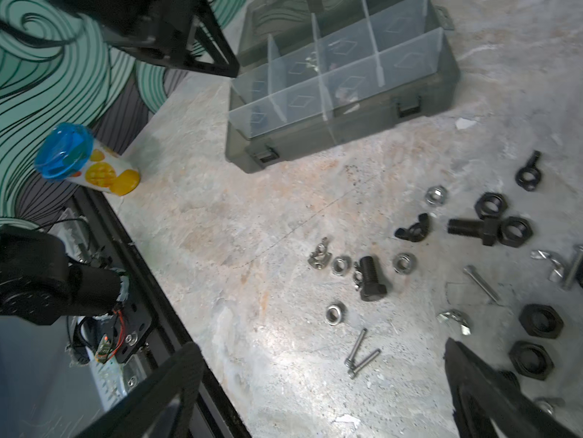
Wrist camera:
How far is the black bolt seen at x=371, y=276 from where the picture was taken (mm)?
254 mm.
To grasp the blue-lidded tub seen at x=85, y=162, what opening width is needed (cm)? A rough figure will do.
8 cm.
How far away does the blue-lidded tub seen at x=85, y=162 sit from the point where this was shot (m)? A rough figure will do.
0.39 m.
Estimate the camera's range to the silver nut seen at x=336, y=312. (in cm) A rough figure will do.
27 cm.
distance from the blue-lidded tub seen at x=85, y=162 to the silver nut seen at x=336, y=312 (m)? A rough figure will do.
0.45 m.
